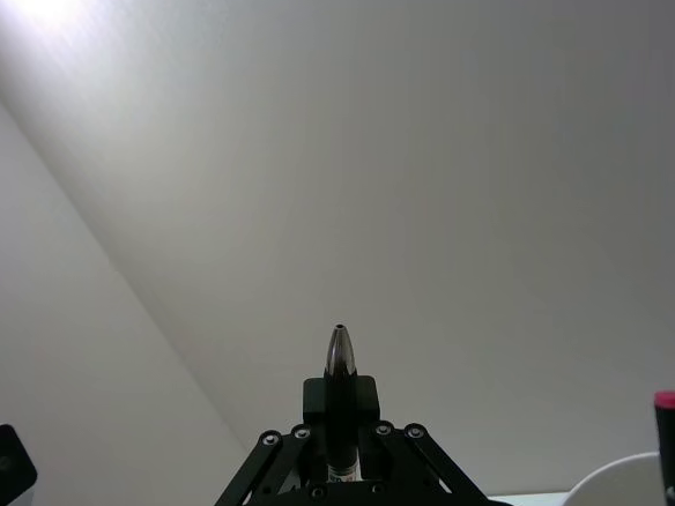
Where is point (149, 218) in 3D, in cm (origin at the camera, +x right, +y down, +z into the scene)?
(-29.7, -5.4, 71.2)

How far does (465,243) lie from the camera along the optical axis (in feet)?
1.280

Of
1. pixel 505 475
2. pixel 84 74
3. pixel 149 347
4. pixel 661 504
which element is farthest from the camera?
pixel 149 347

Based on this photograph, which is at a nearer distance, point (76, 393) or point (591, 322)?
point (591, 322)

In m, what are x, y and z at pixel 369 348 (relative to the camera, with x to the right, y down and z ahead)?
(0.037, 0.110, 0.527)

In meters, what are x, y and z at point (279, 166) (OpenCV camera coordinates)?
(-0.062, -0.091, 0.483)

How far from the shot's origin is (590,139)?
29.8cm

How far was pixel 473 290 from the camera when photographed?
1.335ft

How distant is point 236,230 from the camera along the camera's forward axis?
22.86 inches

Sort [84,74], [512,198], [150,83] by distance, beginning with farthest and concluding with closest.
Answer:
[84,74] > [150,83] > [512,198]

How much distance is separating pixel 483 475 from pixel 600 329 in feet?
0.807

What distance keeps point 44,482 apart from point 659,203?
0.855 metres

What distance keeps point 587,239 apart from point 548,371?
0.132 metres

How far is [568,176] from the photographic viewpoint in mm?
316

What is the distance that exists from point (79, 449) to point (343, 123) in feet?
2.248

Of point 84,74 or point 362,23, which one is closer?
point 362,23

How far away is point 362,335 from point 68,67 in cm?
57.5

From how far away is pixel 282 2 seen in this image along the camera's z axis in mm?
391

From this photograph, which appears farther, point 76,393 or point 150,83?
point 76,393

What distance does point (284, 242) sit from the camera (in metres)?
0.532

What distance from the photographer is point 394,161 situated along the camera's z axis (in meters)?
0.396

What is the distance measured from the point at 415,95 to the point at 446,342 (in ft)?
0.781

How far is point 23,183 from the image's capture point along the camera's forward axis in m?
0.825
